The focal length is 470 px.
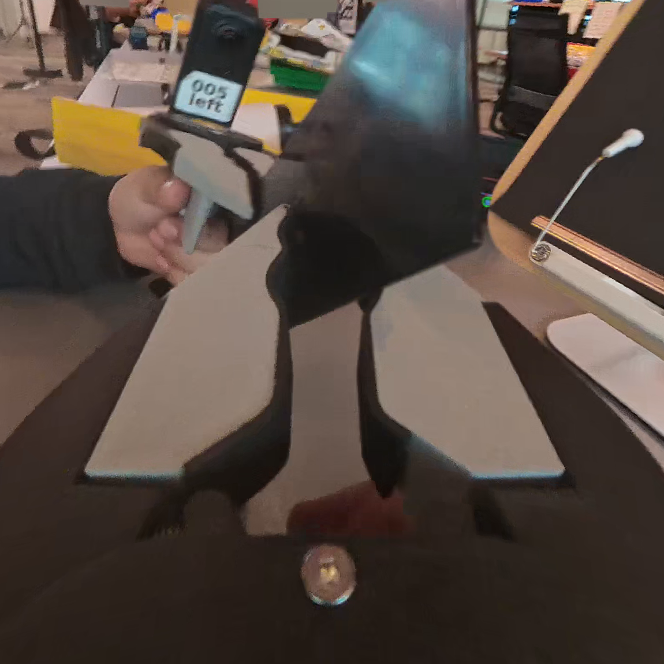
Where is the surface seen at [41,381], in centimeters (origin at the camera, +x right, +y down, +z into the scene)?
(-17.4, 2.6, 28.6)

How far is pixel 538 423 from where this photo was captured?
74mm

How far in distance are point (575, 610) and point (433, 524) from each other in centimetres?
1.6

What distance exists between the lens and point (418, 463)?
0.073m

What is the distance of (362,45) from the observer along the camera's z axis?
0.099 meters

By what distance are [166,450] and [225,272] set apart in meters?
0.044

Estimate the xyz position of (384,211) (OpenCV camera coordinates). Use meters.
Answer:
(0.011, -0.026, 0.094)

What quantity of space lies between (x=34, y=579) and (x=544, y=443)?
0.067 meters

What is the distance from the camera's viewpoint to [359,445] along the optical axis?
0.276m

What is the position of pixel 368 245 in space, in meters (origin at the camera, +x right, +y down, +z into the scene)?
(0.008, -0.020, 0.099)

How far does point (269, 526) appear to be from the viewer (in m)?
0.235

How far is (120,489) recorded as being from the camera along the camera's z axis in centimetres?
6.6

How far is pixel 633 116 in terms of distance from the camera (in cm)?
27.3

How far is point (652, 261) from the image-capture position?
0.832ft

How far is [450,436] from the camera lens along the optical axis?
0.237 ft
